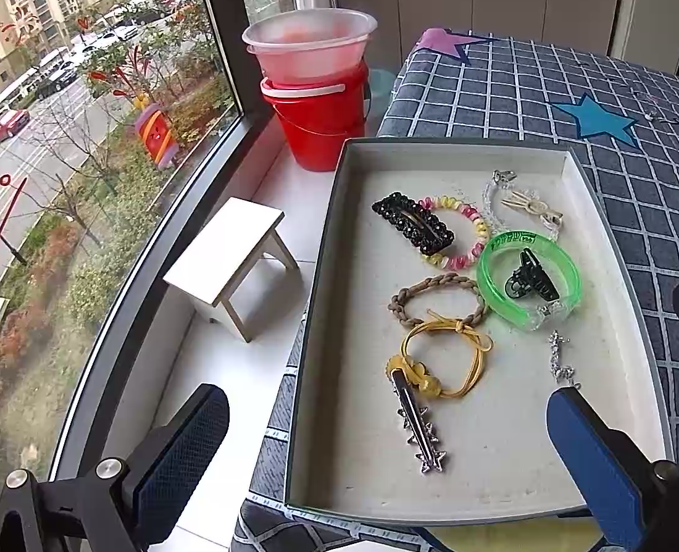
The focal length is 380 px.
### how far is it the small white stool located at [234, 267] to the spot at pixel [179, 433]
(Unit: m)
approx 0.742 metres

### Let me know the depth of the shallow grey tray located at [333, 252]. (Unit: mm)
266 millimetres or so.

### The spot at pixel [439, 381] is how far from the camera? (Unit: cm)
Around 20.8 centimetres.

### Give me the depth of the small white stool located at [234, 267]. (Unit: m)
Roughly 0.798 metres.

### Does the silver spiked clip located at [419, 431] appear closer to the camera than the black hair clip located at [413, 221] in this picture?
Yes.

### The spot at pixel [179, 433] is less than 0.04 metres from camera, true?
No.

